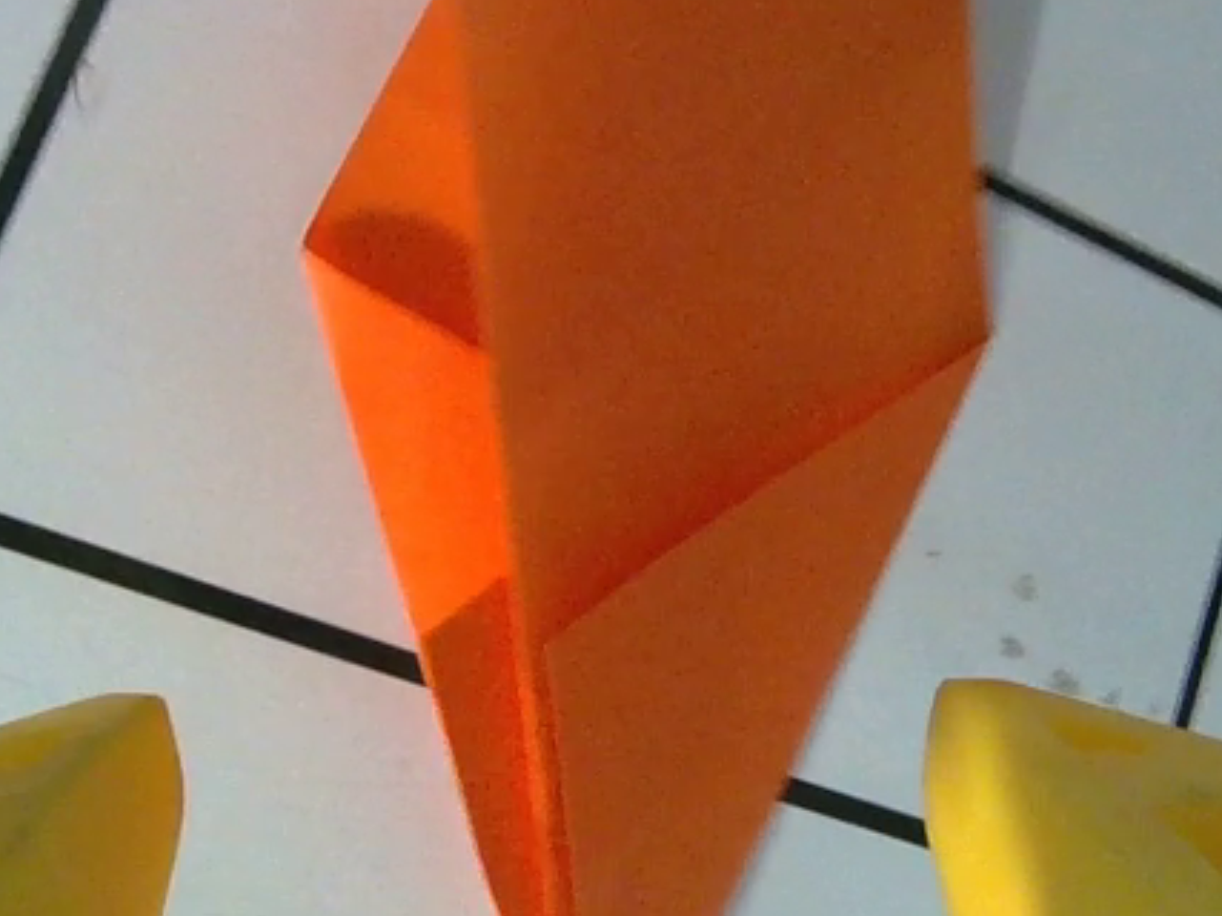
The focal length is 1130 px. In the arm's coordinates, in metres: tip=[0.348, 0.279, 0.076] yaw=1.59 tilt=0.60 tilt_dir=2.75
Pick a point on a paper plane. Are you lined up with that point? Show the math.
Paper plane: pixel (665, 350)
Where the gripper would land if lowered straight down: (426, 629)
Offset right in the image ~ 0.031 m
Offset up in the image ~ 0.036 m
Image right, in the arm's axes = (cos(yaw), sin(yaw)) = (cos(1.59), sin(1.59)) = (-0.019, 1.000)
Image up, in the arm's axes = (-sin(yaw), cos(yaw)) = (-1.000, -0.019)
Move = offset right * image right + offset up * image up = 0.031 * (-0.019, 1.000) + 0.036 * (-1.000, -0.019) = (-0.037, 0.030) m
Goal = tip + move = (0.348, 0.279) + (-0.037, 0.030) = (0.311, 0.309) m
Length of the move = sqrt((-0.037)**2 + 0.030**2) = 0.048 m
Lined up (within 0.02 m)? 0.048 >= 0.02, so no
